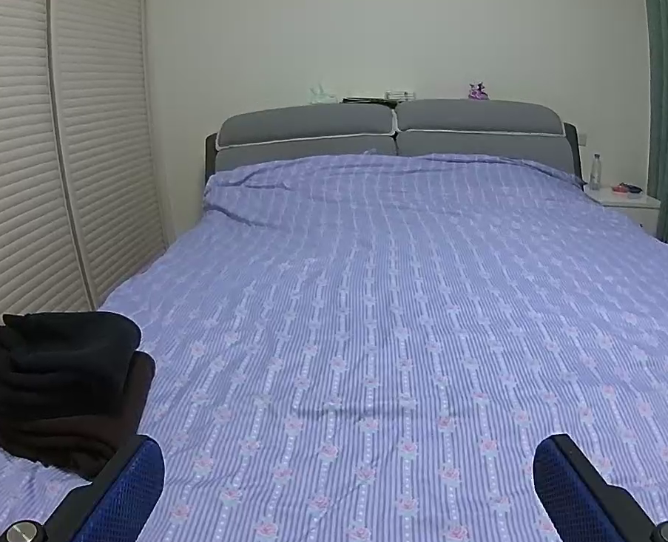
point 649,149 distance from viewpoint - 2.19 m
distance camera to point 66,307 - 1.64 m
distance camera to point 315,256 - 1.14 m
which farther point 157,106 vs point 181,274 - Point 157,106
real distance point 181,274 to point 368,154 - 1.26 m
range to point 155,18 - 2.23 m
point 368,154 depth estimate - 2.09 m
